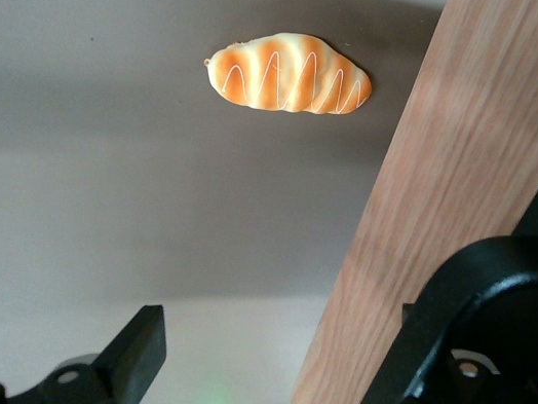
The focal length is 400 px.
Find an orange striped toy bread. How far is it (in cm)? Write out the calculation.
Pixel: (289, 72)
Edge pixels: (206, 66), (368, 77)
Span in pixels = √((368 - 206)² + (77 - 66)²) = 162 px
True span ≈ 13.2 cm
Distance = focal length × true span / span in pixels = 400 × 13.2 / 162 = 32.6 cm
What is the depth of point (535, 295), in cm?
10.4
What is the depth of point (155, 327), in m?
0.14
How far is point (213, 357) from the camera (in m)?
0.49
